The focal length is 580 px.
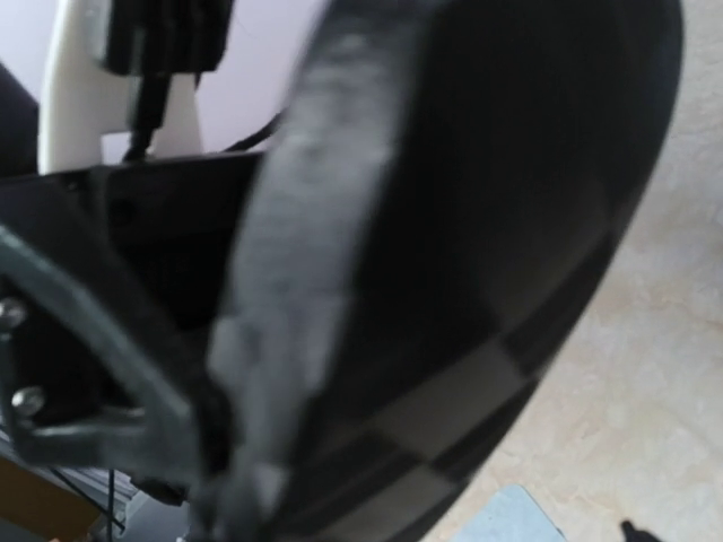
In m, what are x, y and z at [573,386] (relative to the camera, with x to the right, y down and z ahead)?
(0.149, 0.079, 0.377)

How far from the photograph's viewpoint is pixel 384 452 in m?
0.07

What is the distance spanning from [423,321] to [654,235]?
403 millimetres

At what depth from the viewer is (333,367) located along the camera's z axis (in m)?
0.06

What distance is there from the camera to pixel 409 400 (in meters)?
0.07

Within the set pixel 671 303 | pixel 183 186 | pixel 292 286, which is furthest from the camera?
pixel 671 303

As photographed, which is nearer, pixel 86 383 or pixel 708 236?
pixel 86 383

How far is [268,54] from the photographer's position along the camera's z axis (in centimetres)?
62.3

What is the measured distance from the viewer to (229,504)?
0.273 ft

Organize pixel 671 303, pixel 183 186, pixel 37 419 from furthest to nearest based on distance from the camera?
pixel 671 303
pixel 183 186
pixel 37 419

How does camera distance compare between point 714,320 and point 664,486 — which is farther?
point 714,320

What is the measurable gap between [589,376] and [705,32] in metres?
0.37

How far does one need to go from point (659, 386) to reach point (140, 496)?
682 millimetres

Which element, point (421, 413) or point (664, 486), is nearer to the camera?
point (421, 413)

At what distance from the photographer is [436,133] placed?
0.05 metres

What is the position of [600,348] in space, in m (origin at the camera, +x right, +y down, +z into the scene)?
(0.170, 0.053, 0.380)

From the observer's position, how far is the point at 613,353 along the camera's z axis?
36.9 centimetres

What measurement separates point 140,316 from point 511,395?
0.195 ft

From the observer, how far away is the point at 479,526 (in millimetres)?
362

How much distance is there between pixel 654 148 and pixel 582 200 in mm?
15

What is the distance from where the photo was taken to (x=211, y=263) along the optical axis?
0.16m

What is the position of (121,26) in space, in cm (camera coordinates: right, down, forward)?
(-5.4, -5.6, 12.1)

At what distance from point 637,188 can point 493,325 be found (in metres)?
0.03
